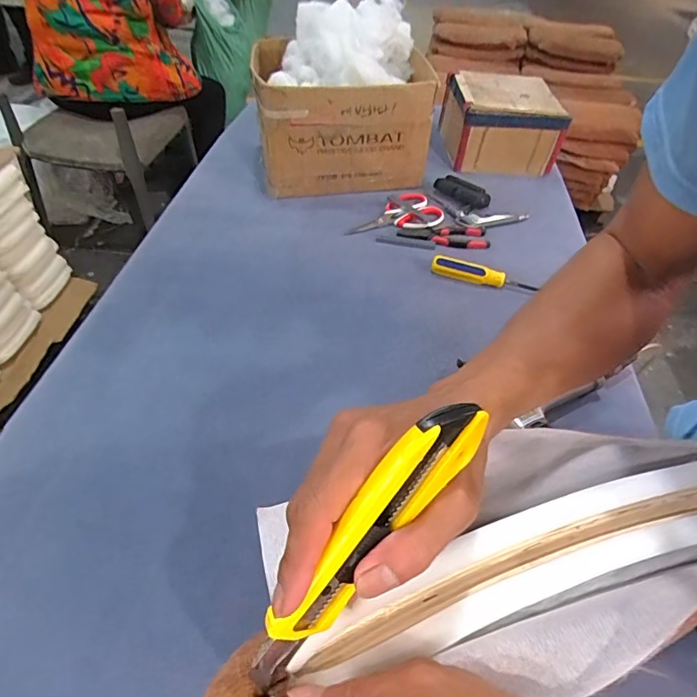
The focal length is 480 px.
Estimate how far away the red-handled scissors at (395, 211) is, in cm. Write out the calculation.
Opposite edges: (347, 231), (442, 223)
Real size parallel to the image plane ≈ 16.7 cm
Apparent size = √((442 − 347)² + (231 − 223)²) = 95 px
Depth = focal length × real size / apparent size = 480 × 16.7 / 95 = 84.4 cm
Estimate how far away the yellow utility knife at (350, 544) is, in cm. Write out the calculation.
Opposite edges: (478, 405), (252, 672)
Real size parallel to the image plane ≈ 16.3 cm
Apparent size = √((478 − 252)² + (672 − 405)²) = 350 px
Depth = focal length × real size / apparent size = 480 × 16.3 / 350 = 22.4 cm
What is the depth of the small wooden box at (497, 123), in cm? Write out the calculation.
Opposite edges: (439, 121), (571, 121)
Real size parallel to the image plane ≈ 27.3 cm
Apparent size = 571 − 439 = 132 px
Depth = focal length × real size / apparent size = 480 × 27.3 / 132 = 99.3 cm
